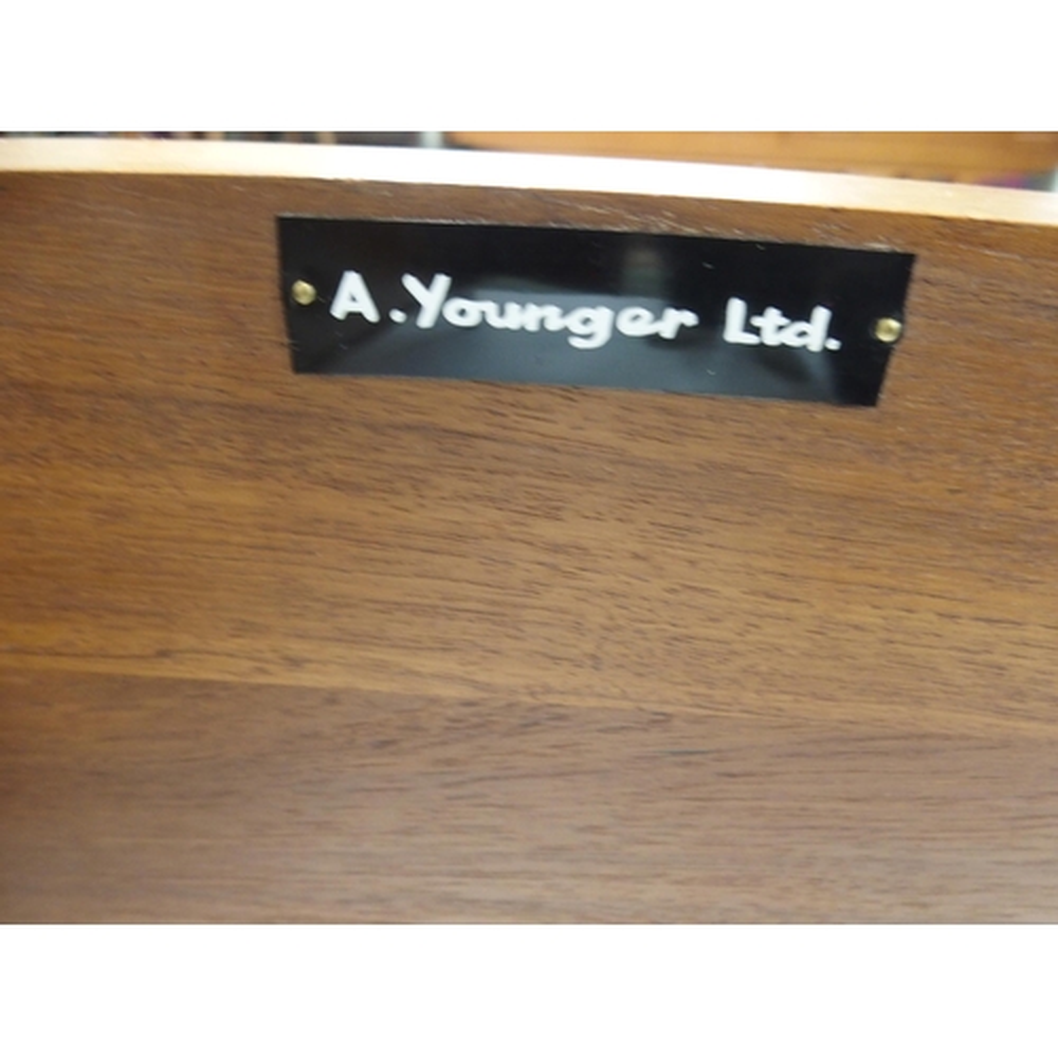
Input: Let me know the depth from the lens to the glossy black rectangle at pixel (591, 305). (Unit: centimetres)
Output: In camera coordinates, the glossy black rectangle at pixel (591, 305) has a depth of 16.4 cm.
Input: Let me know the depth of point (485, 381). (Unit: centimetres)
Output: In camera coordinates, point (485, 381) has a depth of 17.0 cm.
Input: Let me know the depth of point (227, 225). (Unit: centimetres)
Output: In camera coordinates, point (227, 225) has a depth of 16.1 cm.
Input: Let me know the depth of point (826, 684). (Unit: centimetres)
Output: In camera coordinates, point (826, 684) has a depth of 19.3 cm.
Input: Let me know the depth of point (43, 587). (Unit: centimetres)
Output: In camera coordinates, point (43, 587) has a depth of 18.6 cm.
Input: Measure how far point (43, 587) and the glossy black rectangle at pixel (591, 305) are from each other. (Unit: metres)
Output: Going straight from point (43, 587) to the glossy black rectangle at pixel (591, 305) covers 0.074 m.
